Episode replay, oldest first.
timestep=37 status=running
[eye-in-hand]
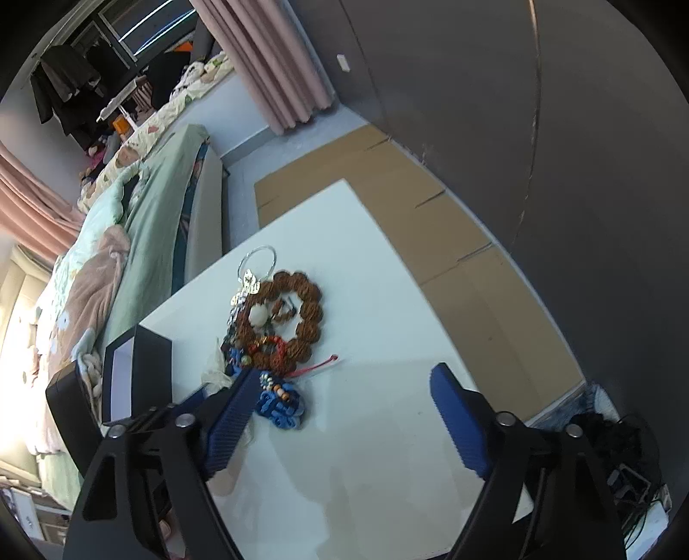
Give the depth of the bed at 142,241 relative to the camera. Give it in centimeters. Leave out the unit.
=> 52.8
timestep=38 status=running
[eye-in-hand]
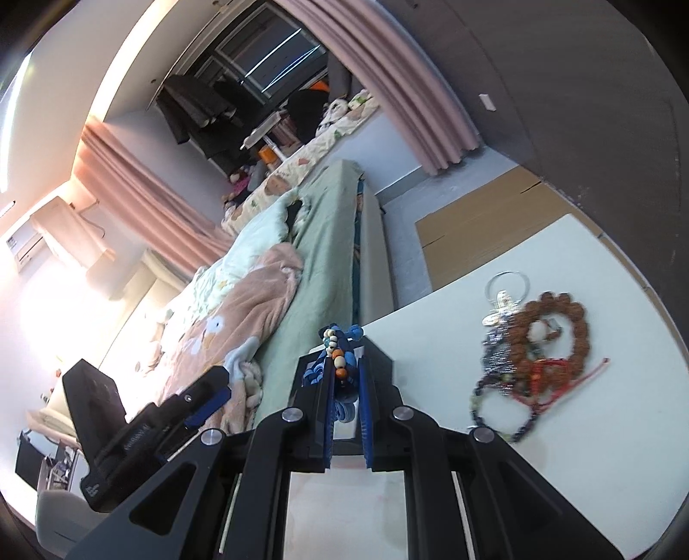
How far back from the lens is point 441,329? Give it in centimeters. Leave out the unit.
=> 29.2
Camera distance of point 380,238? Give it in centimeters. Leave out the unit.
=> 120.1
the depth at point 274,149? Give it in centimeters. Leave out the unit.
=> 164.3
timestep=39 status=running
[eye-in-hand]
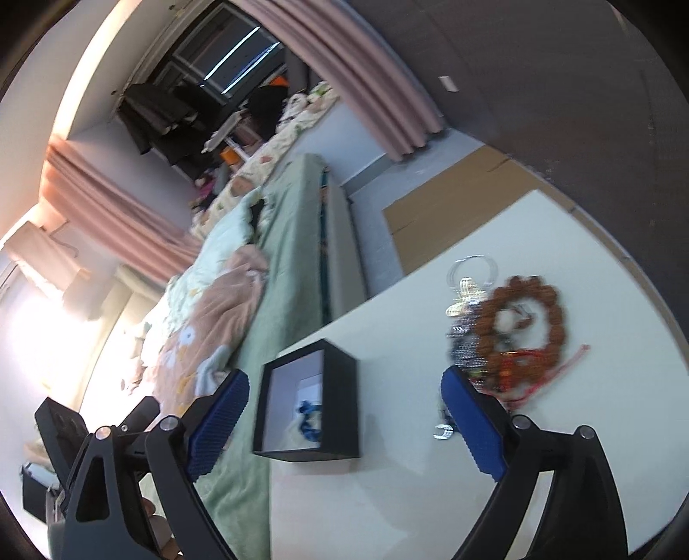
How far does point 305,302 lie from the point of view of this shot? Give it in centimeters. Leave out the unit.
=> 58.9
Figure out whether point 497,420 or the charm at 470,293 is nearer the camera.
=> point 497,420
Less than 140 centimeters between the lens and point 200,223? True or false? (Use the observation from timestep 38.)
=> False.
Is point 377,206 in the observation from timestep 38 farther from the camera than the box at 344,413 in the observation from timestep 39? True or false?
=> True.
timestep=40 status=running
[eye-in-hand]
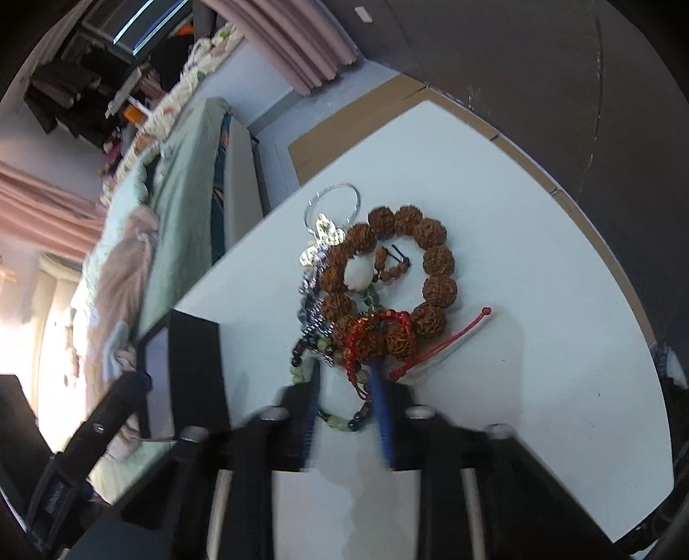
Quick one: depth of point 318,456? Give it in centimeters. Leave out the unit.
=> 15.5
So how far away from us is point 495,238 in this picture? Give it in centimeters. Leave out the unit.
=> 13.5
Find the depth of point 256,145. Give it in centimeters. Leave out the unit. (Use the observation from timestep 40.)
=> 131.9
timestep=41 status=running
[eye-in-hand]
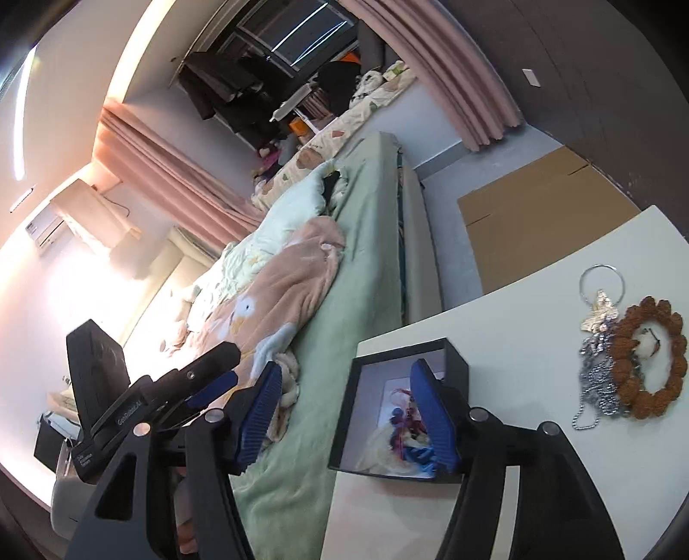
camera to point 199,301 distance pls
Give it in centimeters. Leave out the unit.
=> 136.5
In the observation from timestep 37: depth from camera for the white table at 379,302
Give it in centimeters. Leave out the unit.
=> 21.3
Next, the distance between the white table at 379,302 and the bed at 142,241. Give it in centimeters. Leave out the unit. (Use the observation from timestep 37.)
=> 65.0
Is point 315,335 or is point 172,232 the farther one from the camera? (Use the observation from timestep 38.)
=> point 172,232
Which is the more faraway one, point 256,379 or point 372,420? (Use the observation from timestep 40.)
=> point 256,379
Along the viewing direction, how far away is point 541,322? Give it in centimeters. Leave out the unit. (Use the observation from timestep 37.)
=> 52.6
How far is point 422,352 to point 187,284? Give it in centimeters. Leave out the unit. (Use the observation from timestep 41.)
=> 247.8
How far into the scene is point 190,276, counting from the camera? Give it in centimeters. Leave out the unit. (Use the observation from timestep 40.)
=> 44.9
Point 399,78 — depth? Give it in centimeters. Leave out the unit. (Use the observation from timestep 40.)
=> 91.3
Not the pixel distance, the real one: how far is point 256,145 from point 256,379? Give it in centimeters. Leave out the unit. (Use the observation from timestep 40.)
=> 152.9
